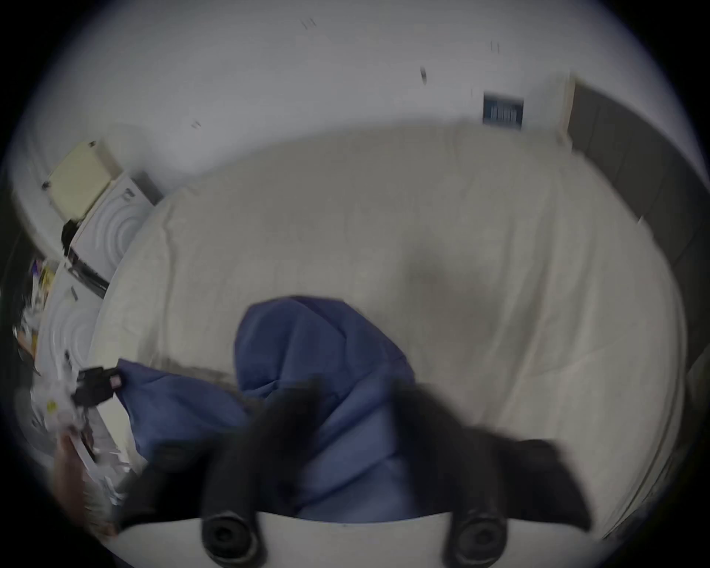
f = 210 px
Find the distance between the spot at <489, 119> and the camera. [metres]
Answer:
around 0.402 m
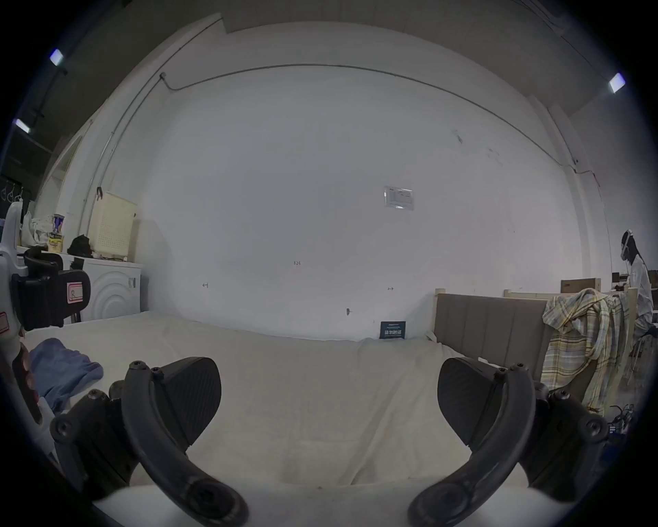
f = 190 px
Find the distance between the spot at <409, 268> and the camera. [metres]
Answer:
around 1.246 m
